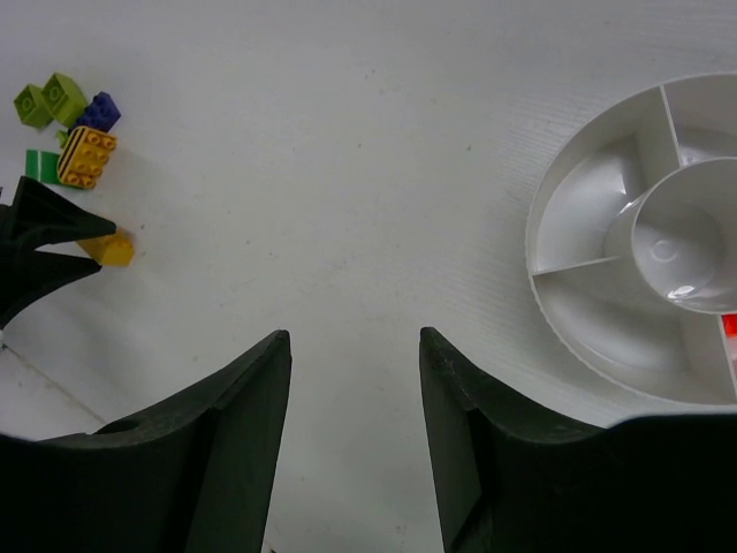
jaw tips to the yellow brick near (88, 149) forward along the tool axis - 31 centimetres
the yellow brick near (88, 149) sideways distance from gripper - 27 centimetres to the left
